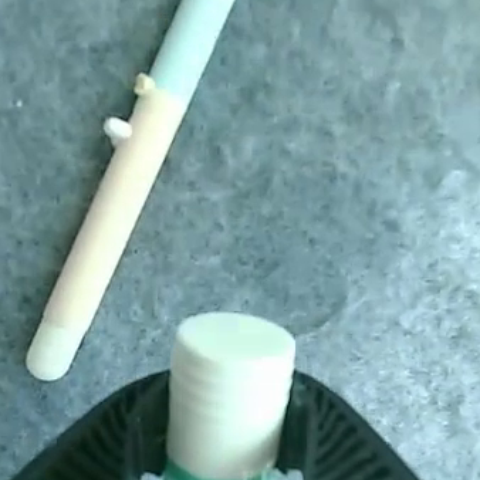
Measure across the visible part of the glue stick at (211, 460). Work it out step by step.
True size ≈ 1.9 cm
Edge pixels: (167, 457), (272, 465)
Apparent size = √((272 - 167)² + (465 - 457)²) = 105 px
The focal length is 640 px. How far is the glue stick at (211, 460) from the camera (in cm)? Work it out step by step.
Depth = focal length × true size / apparent size = 640 × 1.9 / 105 = 11.6 cm
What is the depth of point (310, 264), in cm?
18.0
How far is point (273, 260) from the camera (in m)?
0.18
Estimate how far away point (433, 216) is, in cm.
18.4
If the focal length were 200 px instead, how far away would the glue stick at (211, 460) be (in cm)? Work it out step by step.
Depth = focal length × true size / apparent size = 200 × 1.9 / 105 = 3.6 cm
